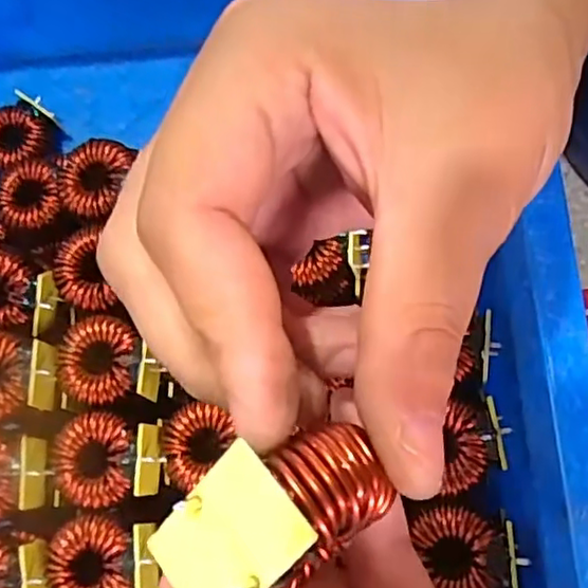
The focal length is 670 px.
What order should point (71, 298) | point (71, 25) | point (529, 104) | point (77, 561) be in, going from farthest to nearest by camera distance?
point (71, 25) → point (71, 298) → point (77, 561) → point (529, 104)

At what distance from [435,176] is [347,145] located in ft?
0.057

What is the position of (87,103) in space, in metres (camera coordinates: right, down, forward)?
(-0.109, -0.101, 0.359)

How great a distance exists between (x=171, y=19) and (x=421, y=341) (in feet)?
0.948

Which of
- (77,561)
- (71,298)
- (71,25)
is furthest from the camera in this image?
(71,25)

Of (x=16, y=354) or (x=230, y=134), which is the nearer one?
(x=230, y=134)

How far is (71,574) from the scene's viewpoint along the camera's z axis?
0.240 meters

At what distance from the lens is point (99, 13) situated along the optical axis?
34.3cm

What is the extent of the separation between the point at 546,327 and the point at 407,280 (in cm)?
11.4

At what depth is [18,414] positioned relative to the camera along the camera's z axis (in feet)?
0.842

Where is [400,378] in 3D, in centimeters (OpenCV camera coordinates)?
(1.8, 1.4, 11.4)

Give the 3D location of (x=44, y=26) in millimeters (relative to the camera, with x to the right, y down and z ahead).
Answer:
(-128, -137, 350)

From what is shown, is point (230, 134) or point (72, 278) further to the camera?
point (72, 278)

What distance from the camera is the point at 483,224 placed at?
126 millimetres

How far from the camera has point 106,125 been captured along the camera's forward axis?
35.5 cm

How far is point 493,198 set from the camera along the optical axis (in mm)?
127

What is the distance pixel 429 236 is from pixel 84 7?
28.5 cm

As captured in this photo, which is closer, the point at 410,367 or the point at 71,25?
the point at 410,367

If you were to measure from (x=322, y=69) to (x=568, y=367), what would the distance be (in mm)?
135

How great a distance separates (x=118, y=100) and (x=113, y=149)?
0.081 meters

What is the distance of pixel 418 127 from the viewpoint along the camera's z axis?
0.129 metres

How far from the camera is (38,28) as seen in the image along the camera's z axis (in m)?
0.350

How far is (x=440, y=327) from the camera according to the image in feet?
0.387
